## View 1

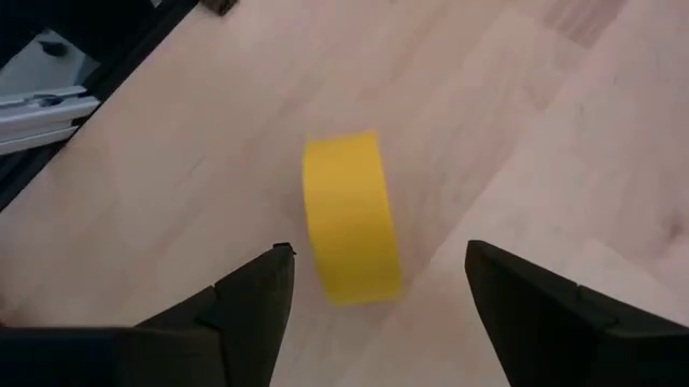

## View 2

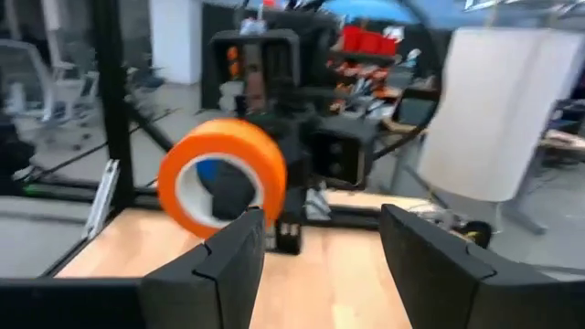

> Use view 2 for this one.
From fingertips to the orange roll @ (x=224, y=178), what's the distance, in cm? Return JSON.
{"estimate_cm": 7.9}
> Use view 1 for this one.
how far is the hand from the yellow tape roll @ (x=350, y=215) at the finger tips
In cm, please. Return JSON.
{"estimate_cm": 1.8}
